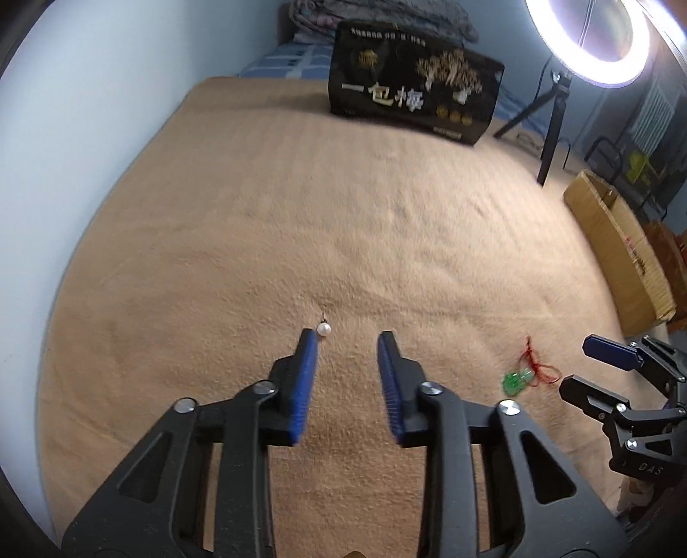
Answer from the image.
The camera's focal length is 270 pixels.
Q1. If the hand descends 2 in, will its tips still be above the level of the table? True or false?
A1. false

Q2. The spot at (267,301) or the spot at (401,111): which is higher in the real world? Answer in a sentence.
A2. The one that's higher is the spot at (401,111).

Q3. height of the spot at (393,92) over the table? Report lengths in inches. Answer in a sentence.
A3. Measured up from the table, the spot at (393,92) is at 1.8 in.

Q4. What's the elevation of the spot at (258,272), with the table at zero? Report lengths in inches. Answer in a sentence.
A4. Measured up from the table, the spot at (258,272) is at 0.0 in.

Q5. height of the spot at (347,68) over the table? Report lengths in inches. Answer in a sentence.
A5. Relative to the table, the height of the spot at (347,68) is 2.8 in.

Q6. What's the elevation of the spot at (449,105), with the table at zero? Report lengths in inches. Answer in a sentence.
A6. Relative to the table, the height of the spot at (449,105) is 2.0 in.

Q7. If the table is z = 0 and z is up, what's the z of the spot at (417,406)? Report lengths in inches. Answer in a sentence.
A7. Measured up from the table, the spot at (417,406) is at 3.2 in.

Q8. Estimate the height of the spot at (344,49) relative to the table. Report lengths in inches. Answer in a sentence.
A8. Measured up from the table, the spot at (344,49) is at 3.8 in.

